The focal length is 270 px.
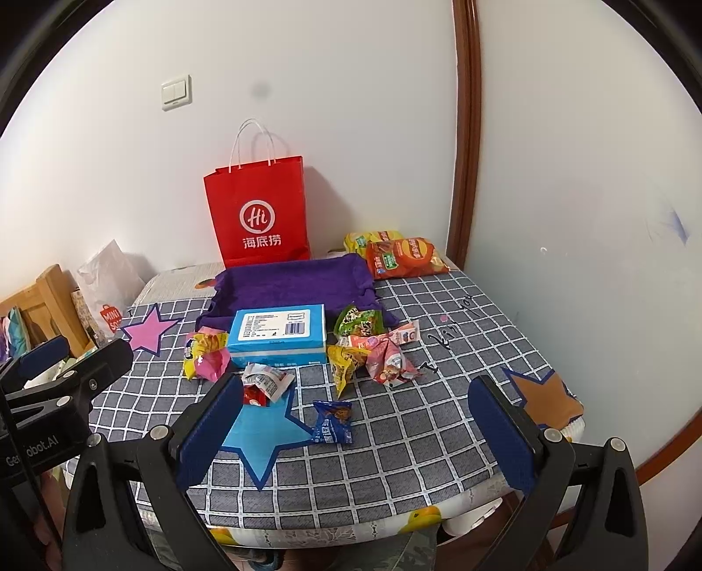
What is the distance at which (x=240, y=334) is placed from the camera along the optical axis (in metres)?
0.395

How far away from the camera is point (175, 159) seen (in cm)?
53.0

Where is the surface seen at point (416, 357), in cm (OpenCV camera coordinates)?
(9.9, 9.7, 43.1)

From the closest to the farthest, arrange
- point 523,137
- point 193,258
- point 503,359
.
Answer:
1. point 503,359
2. point 523,137
3. point 193,258

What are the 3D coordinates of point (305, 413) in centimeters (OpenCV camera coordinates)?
(-7.0, 15.7, 34.0)

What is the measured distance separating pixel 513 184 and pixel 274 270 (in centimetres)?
64.1

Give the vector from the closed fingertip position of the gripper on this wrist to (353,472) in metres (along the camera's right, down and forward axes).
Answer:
(-0.005, 0.172, 0.147)

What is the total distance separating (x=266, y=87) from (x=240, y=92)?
6.9 cm

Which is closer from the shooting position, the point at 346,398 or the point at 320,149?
the point at 346,398

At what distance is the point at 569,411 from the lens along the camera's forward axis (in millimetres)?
297

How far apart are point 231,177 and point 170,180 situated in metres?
0.247

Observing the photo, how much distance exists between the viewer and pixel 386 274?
615mm

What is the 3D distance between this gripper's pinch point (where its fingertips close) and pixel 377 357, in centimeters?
24.4

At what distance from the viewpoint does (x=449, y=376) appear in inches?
15.33

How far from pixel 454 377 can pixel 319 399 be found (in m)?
0.208

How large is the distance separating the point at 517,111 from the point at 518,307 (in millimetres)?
513

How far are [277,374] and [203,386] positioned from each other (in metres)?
0.134

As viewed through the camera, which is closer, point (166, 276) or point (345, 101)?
point (345, 101)

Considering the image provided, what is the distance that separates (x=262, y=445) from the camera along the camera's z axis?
0.295 m

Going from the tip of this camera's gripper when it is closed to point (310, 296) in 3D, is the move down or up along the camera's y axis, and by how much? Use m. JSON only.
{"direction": "up", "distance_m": 0.041}

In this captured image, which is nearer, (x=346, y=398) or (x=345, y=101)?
(x=346, y=398)

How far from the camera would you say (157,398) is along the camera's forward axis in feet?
1.099

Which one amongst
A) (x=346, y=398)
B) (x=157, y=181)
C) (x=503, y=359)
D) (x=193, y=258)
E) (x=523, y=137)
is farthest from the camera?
(x=193, y=258)

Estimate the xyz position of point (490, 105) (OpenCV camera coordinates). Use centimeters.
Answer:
(36.8, -52.9, 52.9)

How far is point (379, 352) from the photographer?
37.2 cm

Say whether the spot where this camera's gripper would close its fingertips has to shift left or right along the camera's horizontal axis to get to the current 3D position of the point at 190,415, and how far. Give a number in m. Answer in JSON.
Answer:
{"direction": "left", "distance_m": 0.058}

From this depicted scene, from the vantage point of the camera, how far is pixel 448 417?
1.077 ft
